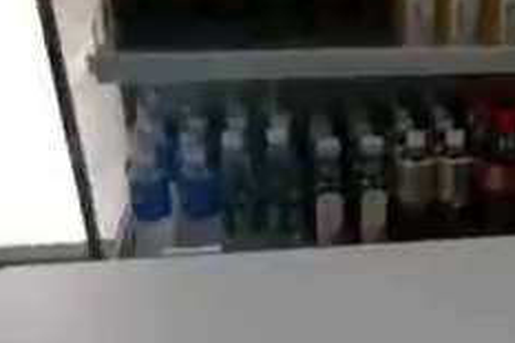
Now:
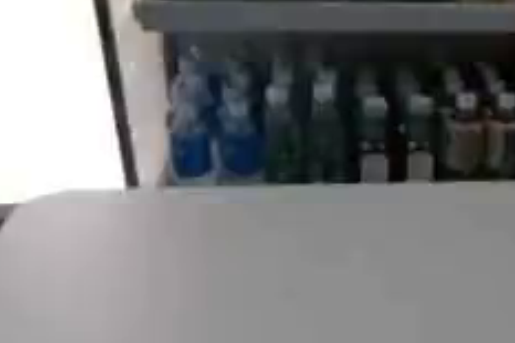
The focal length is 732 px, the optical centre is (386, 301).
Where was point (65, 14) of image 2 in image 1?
[23, 62]
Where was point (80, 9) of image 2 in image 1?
[38, 57]
